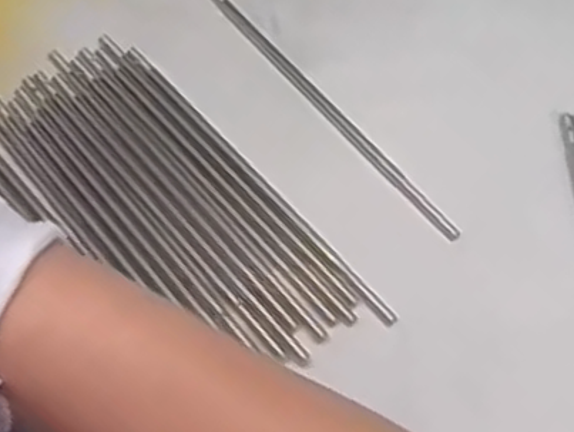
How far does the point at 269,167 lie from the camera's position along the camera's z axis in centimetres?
42.9

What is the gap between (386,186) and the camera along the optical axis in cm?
42.1

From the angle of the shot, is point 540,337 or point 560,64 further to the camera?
point 560,64

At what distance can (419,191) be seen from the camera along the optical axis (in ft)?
1.377

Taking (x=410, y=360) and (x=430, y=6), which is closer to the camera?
(x=410, y=360)

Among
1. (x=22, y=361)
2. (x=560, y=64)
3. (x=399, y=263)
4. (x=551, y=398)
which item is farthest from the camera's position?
(x=560, y=64)

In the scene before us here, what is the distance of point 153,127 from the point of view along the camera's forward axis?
44.1 centimetres

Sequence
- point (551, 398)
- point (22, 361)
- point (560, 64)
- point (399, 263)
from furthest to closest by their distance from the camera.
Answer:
point (560, 64)
point (399, 263)
point (551, 398)
point (22, 361)

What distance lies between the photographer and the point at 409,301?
1.273 ft

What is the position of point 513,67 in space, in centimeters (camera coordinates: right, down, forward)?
(11.0, -7.2, 45.0)

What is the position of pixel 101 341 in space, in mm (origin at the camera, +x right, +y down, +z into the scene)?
(-49, 33, 249)

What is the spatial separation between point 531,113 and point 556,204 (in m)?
0.052

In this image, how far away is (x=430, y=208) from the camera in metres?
0.414

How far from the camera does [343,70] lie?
0.453m

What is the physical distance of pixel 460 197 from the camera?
415mm

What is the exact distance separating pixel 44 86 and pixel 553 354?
10.46 inches

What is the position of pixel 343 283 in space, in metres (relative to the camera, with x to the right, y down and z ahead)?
(0.024, 0.028, 0.395)

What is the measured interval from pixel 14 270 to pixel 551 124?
0.274 m

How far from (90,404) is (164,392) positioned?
0.020 m

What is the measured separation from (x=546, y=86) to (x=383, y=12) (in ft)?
0.297

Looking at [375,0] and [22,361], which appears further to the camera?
[375,0]

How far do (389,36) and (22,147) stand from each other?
7.27 inches

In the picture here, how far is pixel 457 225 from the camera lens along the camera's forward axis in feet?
1.338
